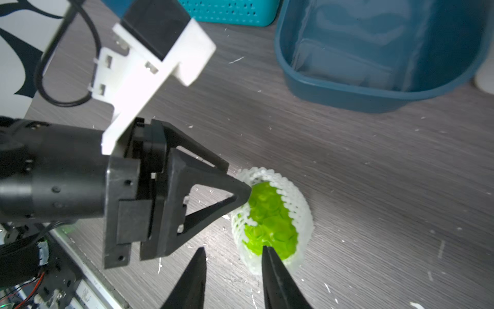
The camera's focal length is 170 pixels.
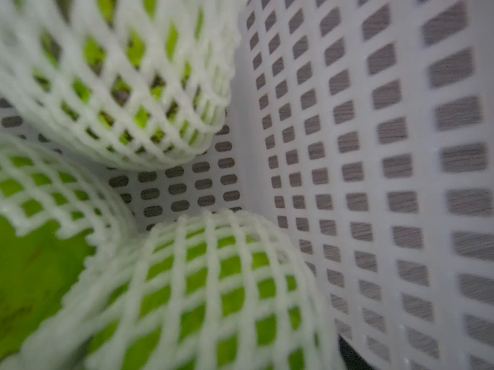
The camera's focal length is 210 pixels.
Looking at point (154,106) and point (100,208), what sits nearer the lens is point (154,106).
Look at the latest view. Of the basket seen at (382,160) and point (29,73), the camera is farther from the basket seen at (382,160).
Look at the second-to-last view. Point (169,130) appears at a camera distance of 6 inches.
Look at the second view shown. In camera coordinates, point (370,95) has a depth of 3 inches.
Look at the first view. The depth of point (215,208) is 5 inches.
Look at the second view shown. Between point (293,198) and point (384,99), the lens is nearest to point (384,99).
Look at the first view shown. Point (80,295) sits 11 inches from the camera.
